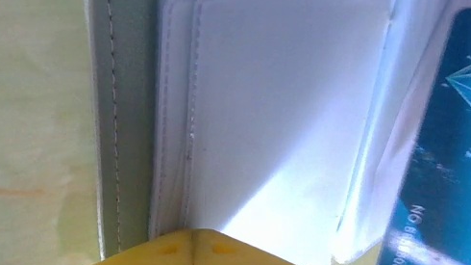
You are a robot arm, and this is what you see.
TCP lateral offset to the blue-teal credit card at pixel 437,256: right by 7 centimetres
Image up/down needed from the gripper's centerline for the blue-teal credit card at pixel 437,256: down
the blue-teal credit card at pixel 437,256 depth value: 11 centimetres
